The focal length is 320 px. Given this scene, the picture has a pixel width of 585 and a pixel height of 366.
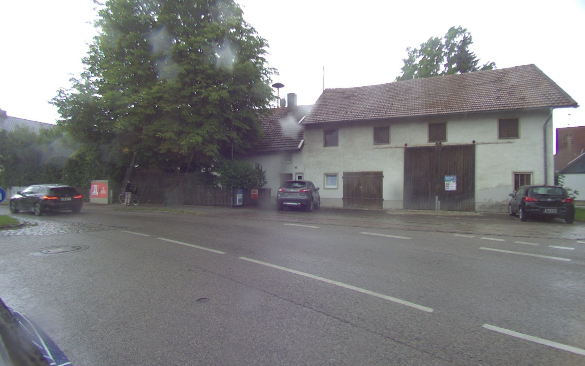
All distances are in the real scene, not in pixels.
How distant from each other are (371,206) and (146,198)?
14.1 metres

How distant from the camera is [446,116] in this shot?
17748 millimetres

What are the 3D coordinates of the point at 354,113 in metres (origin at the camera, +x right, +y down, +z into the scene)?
(3.90, -4.25, 19.81)

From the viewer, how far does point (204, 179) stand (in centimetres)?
1824

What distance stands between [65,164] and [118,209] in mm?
8398

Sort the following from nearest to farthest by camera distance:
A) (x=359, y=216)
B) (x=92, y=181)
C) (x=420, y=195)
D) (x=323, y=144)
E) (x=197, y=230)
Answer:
(x=197, y=230), (x=359, y=216), (x=420, y=195), (x=323, y=144), (x=92, y=181)

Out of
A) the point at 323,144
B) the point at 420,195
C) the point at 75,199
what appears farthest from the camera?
the point at 323,144

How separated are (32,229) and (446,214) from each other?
16.9m

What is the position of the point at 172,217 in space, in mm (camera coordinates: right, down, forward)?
(-5116, 1446, 13502)

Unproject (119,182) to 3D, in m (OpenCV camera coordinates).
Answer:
(-11.85, -0.02, 21.62)

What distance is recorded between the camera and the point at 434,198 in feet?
58.4

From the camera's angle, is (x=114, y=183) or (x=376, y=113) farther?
(x=114, y=183)

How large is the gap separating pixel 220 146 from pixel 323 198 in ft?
23.7

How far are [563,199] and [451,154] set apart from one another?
20.6 ft

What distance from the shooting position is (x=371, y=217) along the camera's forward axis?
13529 mm

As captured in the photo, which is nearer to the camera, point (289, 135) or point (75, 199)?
point (75, 199)

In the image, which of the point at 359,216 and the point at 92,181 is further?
the point at 92,181

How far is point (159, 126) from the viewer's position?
1592 cm

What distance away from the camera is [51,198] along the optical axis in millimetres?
13989

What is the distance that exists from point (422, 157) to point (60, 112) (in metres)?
19.3

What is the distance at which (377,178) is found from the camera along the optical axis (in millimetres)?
19056

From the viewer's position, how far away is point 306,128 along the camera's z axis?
2080cm

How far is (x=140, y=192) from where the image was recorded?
67.0 ft
